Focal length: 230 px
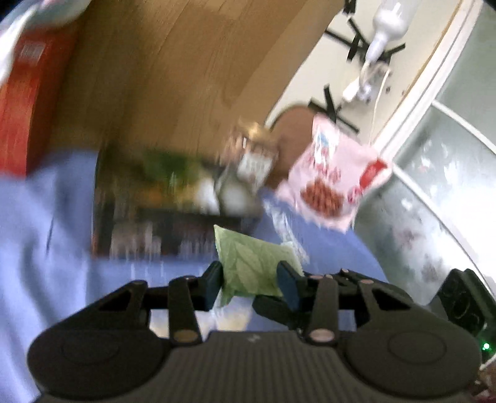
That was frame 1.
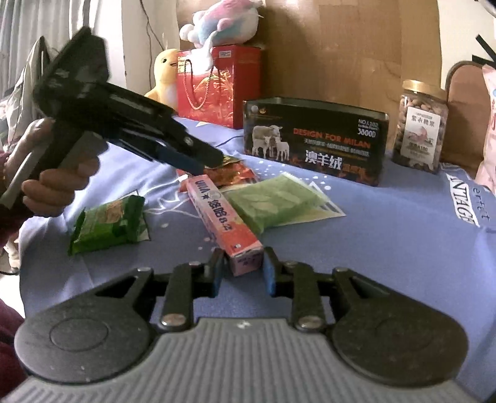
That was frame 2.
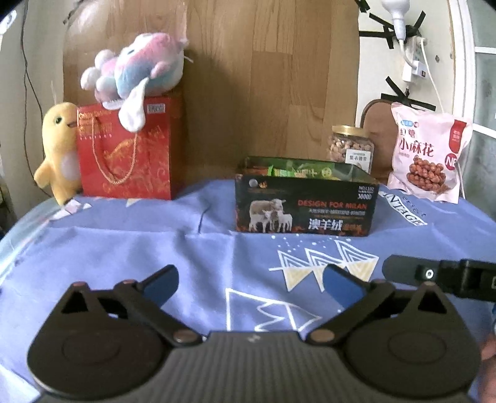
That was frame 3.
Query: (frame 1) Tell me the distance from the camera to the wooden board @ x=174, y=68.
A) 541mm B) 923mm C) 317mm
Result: C
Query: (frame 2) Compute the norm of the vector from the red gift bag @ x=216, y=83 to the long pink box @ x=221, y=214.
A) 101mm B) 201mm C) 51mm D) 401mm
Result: D
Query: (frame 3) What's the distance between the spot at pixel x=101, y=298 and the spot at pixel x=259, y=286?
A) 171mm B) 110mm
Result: A
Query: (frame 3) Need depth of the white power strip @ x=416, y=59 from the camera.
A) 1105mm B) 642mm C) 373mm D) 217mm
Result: C
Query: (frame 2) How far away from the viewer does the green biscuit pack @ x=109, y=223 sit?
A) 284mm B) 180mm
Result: B
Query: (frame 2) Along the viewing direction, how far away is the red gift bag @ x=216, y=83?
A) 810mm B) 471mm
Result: B
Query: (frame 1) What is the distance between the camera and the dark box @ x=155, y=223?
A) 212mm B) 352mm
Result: A
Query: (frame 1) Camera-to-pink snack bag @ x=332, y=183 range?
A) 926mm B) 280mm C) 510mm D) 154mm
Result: C
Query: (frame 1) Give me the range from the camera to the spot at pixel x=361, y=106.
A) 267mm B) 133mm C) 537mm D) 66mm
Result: C
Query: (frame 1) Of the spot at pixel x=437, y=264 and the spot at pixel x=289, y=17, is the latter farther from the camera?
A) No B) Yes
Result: A
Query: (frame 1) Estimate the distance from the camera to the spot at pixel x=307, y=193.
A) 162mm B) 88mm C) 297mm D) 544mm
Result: D
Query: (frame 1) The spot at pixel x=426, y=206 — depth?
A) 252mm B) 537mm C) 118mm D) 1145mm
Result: B
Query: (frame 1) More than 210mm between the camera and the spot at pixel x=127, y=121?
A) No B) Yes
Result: B
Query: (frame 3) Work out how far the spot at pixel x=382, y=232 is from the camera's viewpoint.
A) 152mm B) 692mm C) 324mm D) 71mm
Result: C
